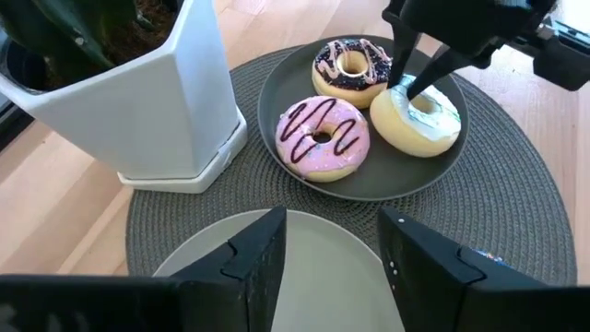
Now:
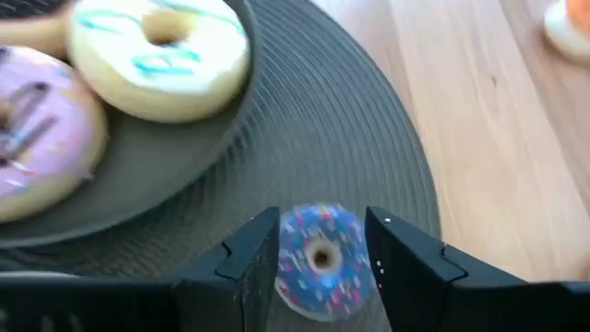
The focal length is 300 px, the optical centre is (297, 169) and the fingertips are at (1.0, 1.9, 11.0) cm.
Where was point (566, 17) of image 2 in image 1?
out of view
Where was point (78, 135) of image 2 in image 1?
[364, 148]
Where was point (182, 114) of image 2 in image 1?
[416, 149]
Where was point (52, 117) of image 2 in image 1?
[357, 136]
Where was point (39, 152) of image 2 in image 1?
[350, 151]
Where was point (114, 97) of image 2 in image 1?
[386, 131]
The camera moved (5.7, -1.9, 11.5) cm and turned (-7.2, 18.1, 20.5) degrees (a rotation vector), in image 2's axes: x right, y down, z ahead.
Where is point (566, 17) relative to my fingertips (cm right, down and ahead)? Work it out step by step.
In image 1: out of view, so can't triangulate
Estimated depth ~ 21.5 cm
Right of the camera ~ 19.5 cm
Down from the camera ~ -11.0 cm
From the fingertips = (right, down, depth) - fingertips = (19.5, -11.0, 21.5) - (1.0, 1.9, 11.0) = (18.5, -12.9, 10.5) cm
Would closing now pinch that exact spot? no
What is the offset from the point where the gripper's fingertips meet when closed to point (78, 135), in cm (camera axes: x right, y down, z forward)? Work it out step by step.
In image 1: (364, 148)
Lens distortion: small
With the camera's turn undone = (364, 148) rotated by (7.2, -18.1, -20.5) degrees = (252, 105)
Parallax in x = 252 - 78 = 174 px
Pixels from centre = 252 - 297 = -45 px
Depth = (focal length * move right - pixels from centre * move ahead) / parallax = (300 * 5.7 - (-45) * 11.5) / 174 = (1710 - (-517.5)) / 174 = 2227.5 / 174 = 12.8 cm
Right of the camera ~ -9.5 cm
Down from the camera ~ -1.5 cm
From the fingertips = (right, down, depth) - fingertips = (-9.5, -1.5, 12.8) - (1.0, 1.9, 11.0) = (-10.5, -3.4, 1.8) cm
Would closing now pinch that exact spot? no
